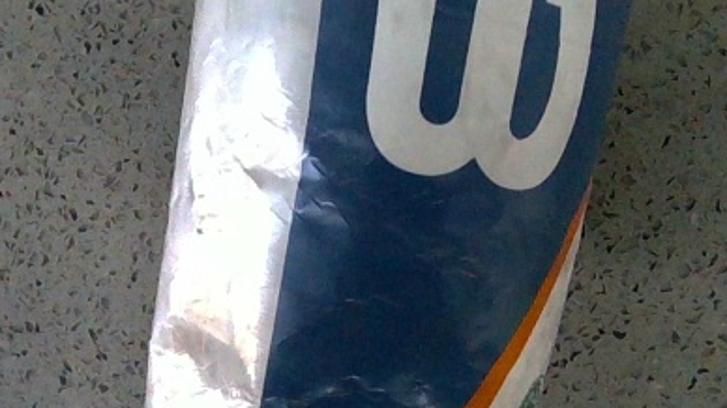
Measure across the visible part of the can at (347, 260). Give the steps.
Actual size ≈ 6.1 cm
Edges: (167, 239), (566, 287)
Size in the image = √((566 − 167)² + (287 − 239)²) = 402 px
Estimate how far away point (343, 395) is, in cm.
10.1
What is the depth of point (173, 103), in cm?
17.7
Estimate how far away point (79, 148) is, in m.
0.183
